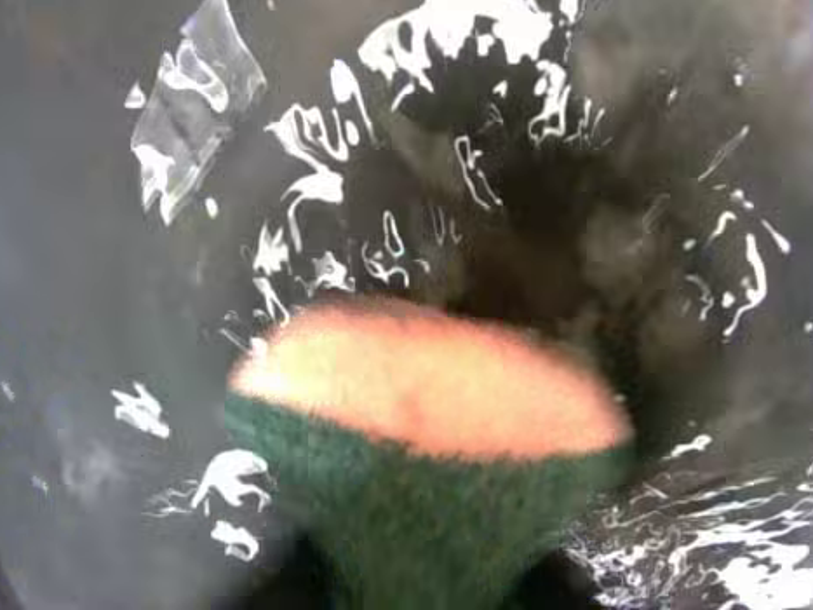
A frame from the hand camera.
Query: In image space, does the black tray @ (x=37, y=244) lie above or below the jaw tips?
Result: Above.
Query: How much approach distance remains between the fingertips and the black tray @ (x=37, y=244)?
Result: 1.3 cm.
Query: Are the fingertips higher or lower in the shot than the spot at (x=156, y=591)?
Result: Higher.
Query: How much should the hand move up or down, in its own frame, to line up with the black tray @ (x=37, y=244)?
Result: 4.1 cm up.
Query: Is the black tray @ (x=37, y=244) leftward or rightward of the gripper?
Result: Left.
